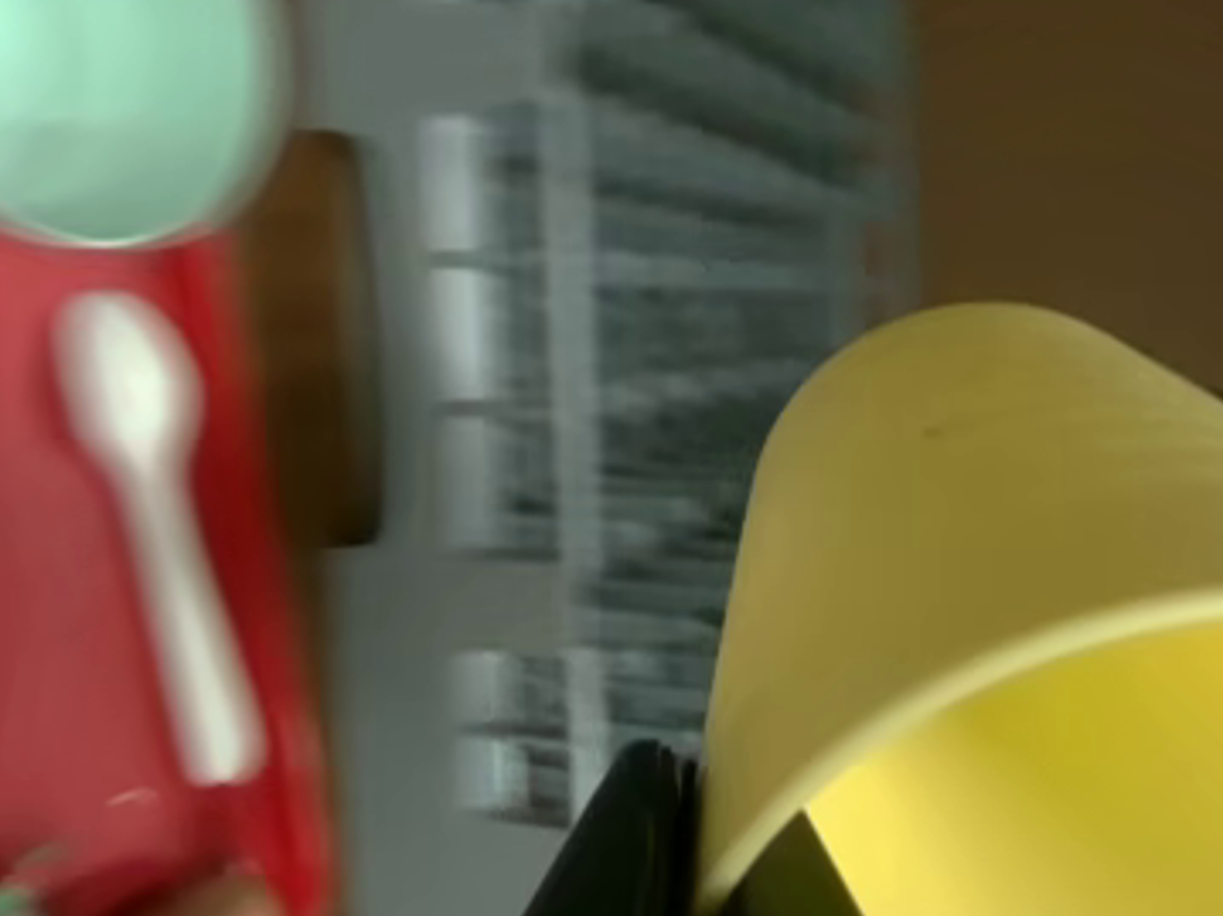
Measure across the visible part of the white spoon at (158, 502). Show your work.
Actual size ≈ 15.7 cm
Edges: (106, 293), (228, 782)
Size in pixels = √((228 − 106)² + (782 − 293)²) = 504 px
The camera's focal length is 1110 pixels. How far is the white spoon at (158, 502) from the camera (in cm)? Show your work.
Distance = focal length × actual size / size in pixels = 1110 × 15.7 / 504 = 34.6 cm
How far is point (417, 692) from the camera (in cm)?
40.1
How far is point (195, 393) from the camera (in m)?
0.34
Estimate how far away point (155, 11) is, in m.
0.31
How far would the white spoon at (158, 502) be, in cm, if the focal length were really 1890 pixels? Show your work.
Distance = focal length × actual size / size in pixels = 1890 × 15.7 / 504 = 58.9 cm
